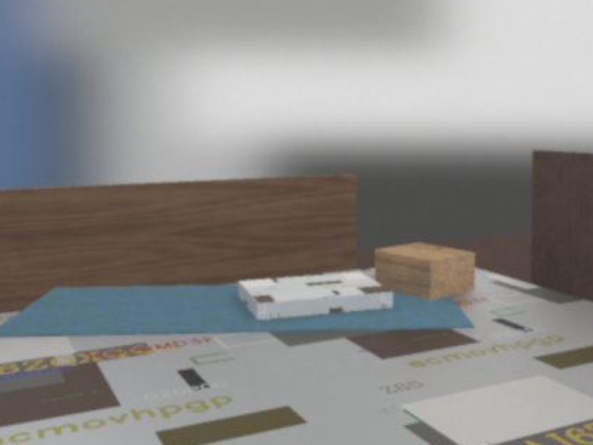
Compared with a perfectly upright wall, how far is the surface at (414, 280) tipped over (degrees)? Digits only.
0
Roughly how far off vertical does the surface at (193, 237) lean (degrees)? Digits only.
0
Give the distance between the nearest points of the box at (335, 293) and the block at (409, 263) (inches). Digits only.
0.8
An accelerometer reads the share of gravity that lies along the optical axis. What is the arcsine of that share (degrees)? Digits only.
8
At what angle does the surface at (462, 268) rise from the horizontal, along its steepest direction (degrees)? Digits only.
90
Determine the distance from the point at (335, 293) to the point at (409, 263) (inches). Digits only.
4.9
